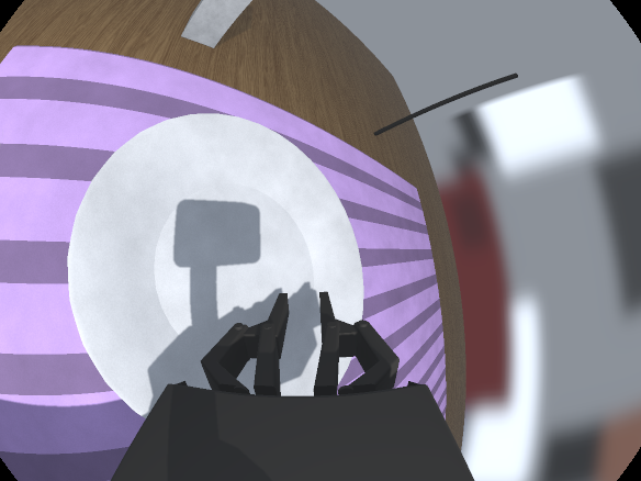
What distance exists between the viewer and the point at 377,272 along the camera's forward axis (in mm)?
287

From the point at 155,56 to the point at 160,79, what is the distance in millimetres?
1053

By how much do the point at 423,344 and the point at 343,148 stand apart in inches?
13.55

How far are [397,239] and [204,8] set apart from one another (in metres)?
1.305

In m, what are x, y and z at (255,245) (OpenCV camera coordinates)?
(-0.046, 0.003, 0.162)

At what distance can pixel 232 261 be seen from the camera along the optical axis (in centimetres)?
14.5

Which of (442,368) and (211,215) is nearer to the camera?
(211,215)

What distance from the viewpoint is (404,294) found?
33.7 cm

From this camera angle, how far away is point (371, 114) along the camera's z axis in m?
2.318

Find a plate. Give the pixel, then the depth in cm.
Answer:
(206, 255), 13.3 cm

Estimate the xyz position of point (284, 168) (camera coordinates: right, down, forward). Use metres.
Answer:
(-0.029, -0.059, 0.187)

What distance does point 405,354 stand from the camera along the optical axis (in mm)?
304

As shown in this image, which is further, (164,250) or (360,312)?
(360,312)

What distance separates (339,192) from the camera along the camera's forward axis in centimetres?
26.6

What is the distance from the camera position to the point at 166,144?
111 mm

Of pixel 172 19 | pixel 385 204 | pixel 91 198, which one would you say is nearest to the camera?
pixel 91 198

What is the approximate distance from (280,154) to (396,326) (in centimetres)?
25.9

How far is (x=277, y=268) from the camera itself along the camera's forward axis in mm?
171
